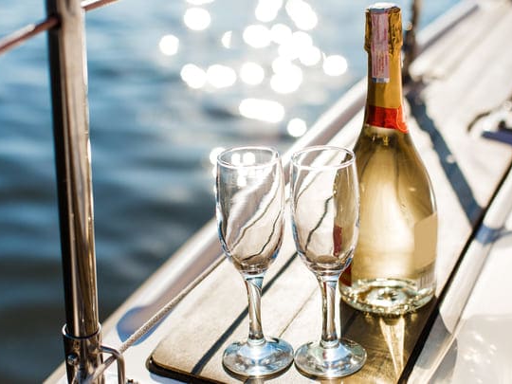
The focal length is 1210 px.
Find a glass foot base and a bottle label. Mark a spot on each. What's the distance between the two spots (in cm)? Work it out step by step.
Glass foot base: pixel (330, 359), depth ~ 108.0 cm
Bottle label: pixel (379, 47), depth ~ 108.5 cm
Gap across the image ~ 28.4 cm
Depth gap = 108.5 - 108.0 = 0.5 cm
Total distance = sqrt(gap across the image**2 + depth gap**2) = sqrt(28.4**2 + 0.5**2) = 28.4 cm
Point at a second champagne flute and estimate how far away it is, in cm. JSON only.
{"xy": [325, 246], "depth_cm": 101.1}
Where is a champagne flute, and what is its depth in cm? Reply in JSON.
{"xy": [252, 246], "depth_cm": 101.7}
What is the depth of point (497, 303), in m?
1.20
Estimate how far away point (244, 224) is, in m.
1.01
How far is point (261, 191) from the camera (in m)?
1.01
